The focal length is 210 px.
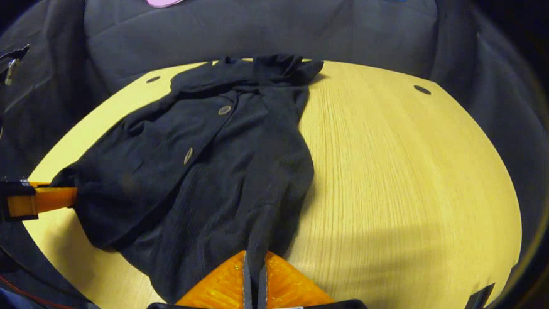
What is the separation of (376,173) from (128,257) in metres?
0.279

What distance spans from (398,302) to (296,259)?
0.105 meters

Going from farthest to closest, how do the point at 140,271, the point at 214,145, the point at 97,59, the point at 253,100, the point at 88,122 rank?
the point at 97,59 → the point at 88,122 → the point at 253,100 → the point at 214,145 → the point at 140,271

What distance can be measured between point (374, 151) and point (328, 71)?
0.336m

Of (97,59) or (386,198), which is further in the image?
(97,59)

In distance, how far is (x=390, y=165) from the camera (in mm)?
223

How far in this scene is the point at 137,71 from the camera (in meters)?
0.740

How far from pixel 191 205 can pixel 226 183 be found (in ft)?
0.144

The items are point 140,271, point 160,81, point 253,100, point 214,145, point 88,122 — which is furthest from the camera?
point 160,81

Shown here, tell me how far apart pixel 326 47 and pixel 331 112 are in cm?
46.2

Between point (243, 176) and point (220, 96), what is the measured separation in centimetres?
20.9

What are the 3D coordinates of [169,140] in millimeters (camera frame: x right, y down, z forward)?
(-140, -26, 257)

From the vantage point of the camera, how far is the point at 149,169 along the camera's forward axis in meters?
0.218

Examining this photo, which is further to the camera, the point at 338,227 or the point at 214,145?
the point at 214,145

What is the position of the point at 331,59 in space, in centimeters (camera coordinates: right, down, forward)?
(20.4, -37.9, 63.6)

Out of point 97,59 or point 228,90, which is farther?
point 97,59

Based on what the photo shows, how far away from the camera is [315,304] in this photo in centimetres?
7.0

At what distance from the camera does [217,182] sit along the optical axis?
0.205 m

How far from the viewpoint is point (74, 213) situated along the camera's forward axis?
172 mm

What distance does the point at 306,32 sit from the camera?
0.585 m

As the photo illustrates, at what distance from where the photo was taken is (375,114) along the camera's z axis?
1.031ft

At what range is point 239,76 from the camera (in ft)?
1.195

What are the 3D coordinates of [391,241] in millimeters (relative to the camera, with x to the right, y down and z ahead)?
(109, 82, 150)
